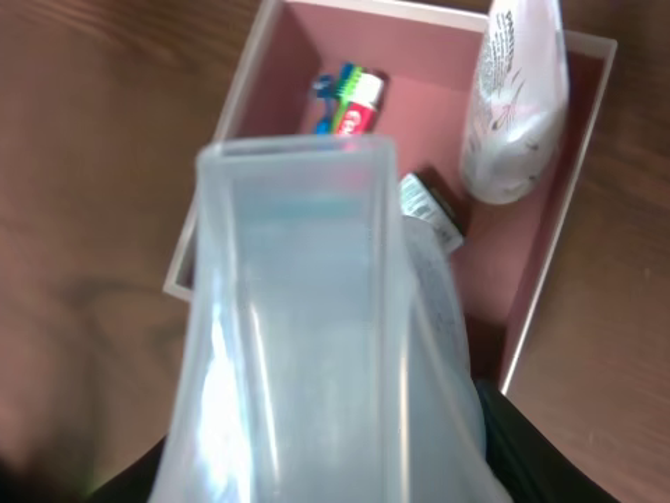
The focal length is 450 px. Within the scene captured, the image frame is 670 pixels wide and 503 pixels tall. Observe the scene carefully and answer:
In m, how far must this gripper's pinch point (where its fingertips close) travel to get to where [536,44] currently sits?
0.148

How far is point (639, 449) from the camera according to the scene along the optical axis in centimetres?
26.4

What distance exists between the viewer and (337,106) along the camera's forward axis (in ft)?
1.044

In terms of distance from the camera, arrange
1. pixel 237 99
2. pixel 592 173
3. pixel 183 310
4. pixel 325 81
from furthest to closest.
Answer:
pixel 183 310, pixel 325 81, pixel 592 173, pixel 237 99

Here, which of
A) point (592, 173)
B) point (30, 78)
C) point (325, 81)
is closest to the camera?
point (592, 173)

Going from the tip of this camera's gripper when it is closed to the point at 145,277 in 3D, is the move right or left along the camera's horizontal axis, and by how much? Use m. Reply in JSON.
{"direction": "left", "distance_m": 0.158}

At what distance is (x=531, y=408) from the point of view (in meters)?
0.284

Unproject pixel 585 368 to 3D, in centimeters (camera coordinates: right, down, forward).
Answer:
(15.8, 7.4, 27.7)

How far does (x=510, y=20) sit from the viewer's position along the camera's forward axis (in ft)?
0.525

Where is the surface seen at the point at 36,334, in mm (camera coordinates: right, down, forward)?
(-258, 72, 403)

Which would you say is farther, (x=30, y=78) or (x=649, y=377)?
(x=30, y=78)

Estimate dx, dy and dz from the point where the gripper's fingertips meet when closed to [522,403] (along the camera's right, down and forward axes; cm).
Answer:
(11.7, 6.3, 19.1)

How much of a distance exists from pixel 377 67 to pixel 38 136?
1.044ft

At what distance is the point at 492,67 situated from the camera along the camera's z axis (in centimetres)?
17.0

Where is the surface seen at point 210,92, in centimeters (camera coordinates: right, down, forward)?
(-10.2, -13.0, 37.6)

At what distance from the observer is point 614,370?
27.2 centimetres

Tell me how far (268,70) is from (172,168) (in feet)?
0.481

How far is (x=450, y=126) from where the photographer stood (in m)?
0.315

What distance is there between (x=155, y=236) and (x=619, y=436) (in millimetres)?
361

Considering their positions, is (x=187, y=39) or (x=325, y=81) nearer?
(x=325, y=81)

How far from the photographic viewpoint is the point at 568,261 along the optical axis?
28.6 cm

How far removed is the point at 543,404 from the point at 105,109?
1.377ft

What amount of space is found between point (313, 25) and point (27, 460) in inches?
16.42

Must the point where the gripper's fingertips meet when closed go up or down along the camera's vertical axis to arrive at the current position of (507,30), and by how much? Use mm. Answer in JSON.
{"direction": "up", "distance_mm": 115}

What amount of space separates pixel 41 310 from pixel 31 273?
0.036 meters

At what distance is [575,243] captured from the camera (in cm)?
28.5

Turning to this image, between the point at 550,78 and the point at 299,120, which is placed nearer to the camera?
the point at 550,78
